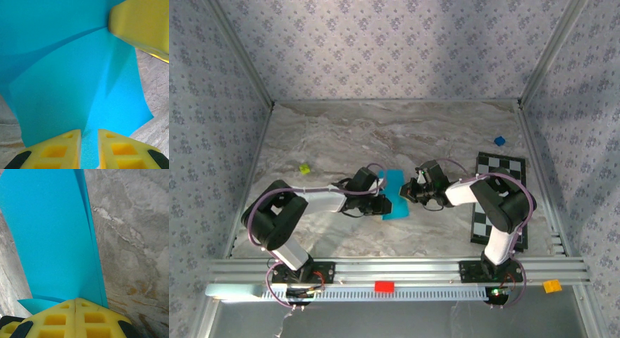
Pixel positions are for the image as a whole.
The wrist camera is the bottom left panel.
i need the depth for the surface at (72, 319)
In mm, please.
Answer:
64 millimeters.
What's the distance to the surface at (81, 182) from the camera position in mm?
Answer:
68 millimeters.
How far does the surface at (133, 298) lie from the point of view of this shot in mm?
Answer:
63 millimeters.
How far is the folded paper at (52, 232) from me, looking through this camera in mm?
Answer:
96 millimeters.
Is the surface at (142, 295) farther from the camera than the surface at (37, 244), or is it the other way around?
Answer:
The surface at (37, 244).
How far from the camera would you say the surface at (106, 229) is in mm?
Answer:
65 millimeters.
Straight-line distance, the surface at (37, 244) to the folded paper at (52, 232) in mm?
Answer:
29 millimeters.
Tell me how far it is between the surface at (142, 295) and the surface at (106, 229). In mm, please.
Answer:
33 millimeters.
